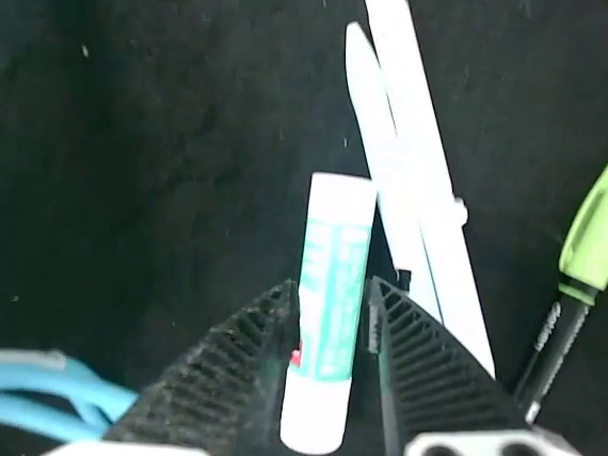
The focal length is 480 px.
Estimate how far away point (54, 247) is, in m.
0.16
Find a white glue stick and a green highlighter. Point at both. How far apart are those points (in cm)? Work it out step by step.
White glue stick: at (335, 263), depth: about 13.3 cm
Green highlighter: at (607, 224), depth: about 14.7 cm
Offset in the image plane: about 8.3 cm
Depth offset = 14.7 - 13.3 = 1.4 cm
Total distance = sqrt(offset in the image plane^2 + depth offset^2) = sqrt(8.3^2 + 1.4^2) = 8.4 cm
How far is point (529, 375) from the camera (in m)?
0.16
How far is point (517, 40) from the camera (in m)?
0.15
